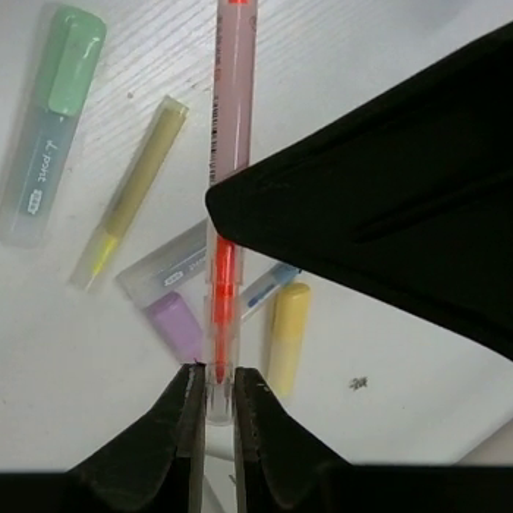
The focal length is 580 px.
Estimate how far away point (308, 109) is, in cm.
34.4
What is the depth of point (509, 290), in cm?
10.9
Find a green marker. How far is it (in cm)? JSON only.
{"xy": [78, 34], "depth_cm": 25.5}
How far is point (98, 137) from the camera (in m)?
0.296
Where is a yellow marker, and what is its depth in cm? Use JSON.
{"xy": [107, 239], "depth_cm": 32.1}
